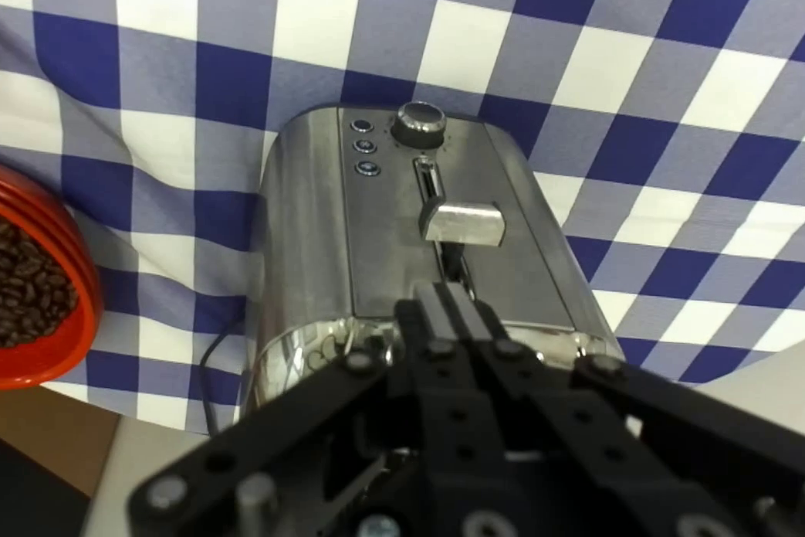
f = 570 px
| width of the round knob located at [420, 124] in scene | 1 inch |
